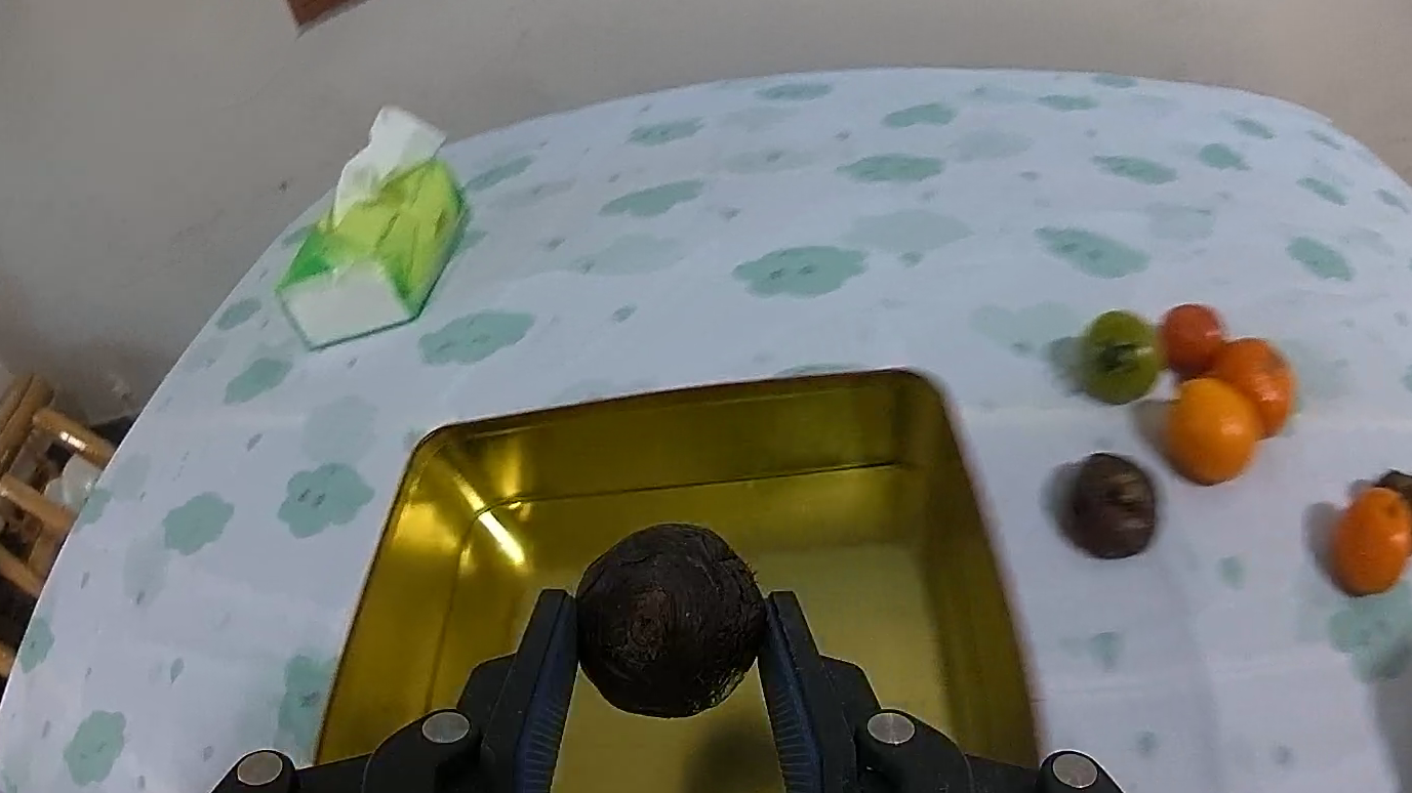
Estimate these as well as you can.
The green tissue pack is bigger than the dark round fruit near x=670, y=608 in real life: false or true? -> true
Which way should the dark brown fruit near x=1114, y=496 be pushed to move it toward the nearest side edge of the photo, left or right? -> right
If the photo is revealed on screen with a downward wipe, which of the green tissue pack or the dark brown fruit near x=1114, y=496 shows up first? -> the green tissue pack
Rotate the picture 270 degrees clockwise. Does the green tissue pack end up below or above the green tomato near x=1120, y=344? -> below
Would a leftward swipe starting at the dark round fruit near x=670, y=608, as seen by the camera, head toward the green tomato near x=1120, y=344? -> no
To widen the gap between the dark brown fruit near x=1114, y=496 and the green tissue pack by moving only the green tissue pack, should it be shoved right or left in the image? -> left
